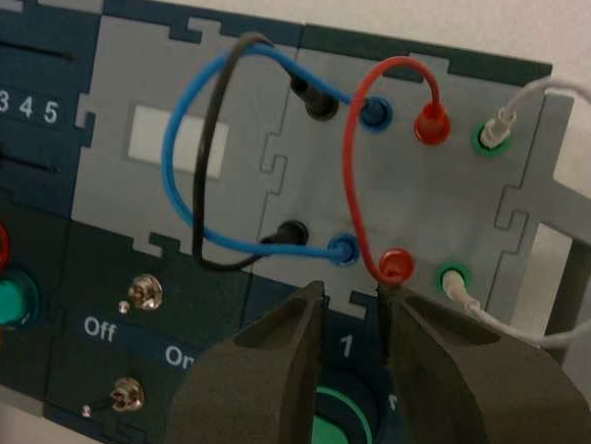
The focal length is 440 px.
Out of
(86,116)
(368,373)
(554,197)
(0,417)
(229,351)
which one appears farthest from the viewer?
(0,417)

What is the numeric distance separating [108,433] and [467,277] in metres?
0.194

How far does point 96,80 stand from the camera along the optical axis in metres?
0.213

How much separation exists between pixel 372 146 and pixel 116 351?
0.160m

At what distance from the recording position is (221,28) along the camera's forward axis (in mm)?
191

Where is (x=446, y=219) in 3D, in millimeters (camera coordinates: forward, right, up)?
(168, 60, 1)

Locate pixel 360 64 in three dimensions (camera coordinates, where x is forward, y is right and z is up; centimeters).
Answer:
(17.4, 2.7, 6.4)

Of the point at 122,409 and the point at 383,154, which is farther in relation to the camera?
the point at 122,409

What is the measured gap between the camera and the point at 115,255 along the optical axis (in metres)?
0.217

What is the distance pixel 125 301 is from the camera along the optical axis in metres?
0.218

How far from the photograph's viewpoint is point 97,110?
0.702 feet

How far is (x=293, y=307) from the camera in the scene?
0.113 m

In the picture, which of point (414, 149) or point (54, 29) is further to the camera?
point (54, 29)

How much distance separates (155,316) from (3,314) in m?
0.082

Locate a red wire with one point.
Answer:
(348,168)

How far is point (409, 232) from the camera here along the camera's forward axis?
0.566 ft

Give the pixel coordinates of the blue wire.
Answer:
[165, 168]

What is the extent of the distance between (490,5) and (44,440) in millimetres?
433

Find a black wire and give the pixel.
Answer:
(204, 158)

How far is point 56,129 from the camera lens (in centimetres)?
22.2
